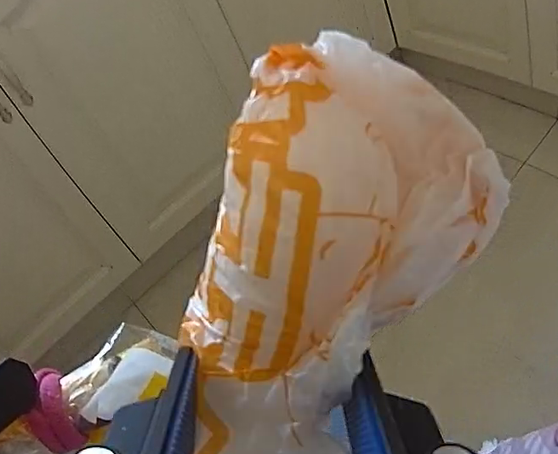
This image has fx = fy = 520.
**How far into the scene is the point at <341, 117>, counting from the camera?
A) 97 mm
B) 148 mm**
A) 97 mm

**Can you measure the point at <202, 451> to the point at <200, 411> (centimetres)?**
1.0 cm.

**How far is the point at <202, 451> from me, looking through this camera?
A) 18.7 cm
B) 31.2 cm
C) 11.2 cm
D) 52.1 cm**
C) 11.2 cm

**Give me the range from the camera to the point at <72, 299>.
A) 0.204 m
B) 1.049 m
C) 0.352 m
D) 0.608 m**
B) 1.049 m

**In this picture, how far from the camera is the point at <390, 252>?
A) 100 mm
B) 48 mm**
A) 100 mm

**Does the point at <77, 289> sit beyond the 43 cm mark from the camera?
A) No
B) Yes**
B) Yes

